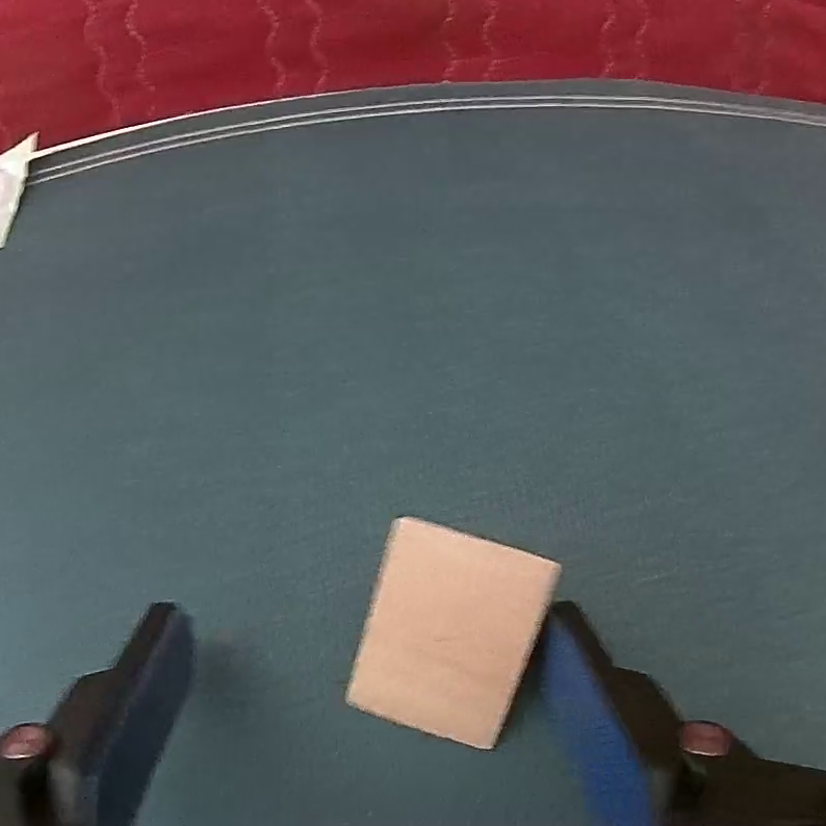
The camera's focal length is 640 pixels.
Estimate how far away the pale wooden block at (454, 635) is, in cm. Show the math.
Real span ~ 3.0 cm
Opposite edges: (370, 610), (528, 658)
Apparent span = sqrt((528 - 370)**2 + (658 - 610)**2) = 165 px
Depth = focal length * real span / apparent span = 640 * 3.0 / 165 = 11.6 cm
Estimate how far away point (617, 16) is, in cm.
30.3
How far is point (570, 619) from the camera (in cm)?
10.7
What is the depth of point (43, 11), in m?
0.27
